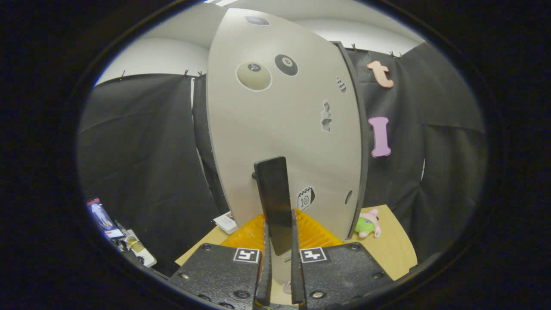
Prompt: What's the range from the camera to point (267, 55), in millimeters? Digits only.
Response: 118

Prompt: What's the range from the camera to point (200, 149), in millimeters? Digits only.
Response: 887

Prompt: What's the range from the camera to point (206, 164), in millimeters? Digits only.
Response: 908

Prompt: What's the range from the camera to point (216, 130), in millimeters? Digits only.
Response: 104

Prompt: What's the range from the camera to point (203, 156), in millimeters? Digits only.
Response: 894

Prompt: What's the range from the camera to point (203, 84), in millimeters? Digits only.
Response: 814

